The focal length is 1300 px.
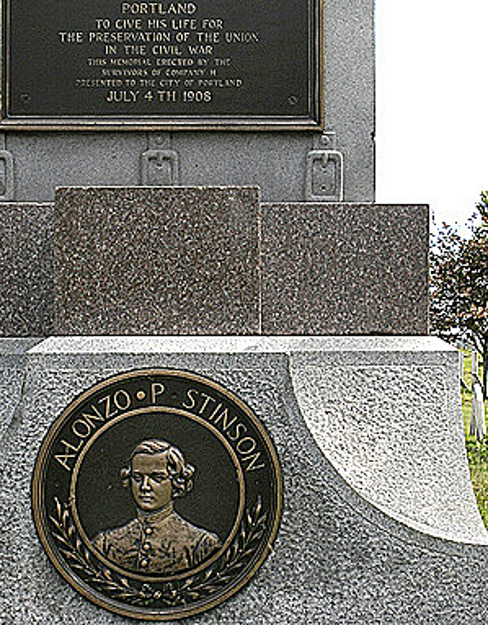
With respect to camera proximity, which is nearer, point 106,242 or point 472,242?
point 106,242

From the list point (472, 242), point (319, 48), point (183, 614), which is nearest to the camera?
point (183, 614)

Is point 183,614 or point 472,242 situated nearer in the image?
point 183,614

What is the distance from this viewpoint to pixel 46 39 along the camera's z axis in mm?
4926

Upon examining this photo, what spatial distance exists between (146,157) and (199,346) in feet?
3.26

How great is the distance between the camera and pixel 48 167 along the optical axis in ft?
16.3

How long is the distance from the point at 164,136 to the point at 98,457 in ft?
4.58

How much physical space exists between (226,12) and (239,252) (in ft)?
3.54

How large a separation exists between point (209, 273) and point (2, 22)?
4.45 feet

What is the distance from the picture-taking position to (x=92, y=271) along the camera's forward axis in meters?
4.39

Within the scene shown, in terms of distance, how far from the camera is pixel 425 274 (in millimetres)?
4704

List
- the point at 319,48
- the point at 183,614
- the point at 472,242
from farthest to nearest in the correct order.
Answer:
the point at 472,242 > the point at 319,48 > the point at 183,614

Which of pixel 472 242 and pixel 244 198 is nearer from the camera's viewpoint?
pixel 244 198

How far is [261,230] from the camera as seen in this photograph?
4.68 m

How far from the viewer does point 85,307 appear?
4.38m

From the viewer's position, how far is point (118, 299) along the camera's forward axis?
4388 millimetres

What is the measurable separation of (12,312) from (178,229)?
28.1 inches

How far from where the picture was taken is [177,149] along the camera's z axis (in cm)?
499

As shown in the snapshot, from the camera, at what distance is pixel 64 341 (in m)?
4.33

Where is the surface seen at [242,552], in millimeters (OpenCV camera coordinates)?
(-7, 764, 4209)

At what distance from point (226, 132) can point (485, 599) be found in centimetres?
195

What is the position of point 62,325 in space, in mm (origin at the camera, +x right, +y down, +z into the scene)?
(-611, 44, 4376)

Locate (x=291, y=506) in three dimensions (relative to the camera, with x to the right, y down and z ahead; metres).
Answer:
(0.15, 0.62, 4.25)
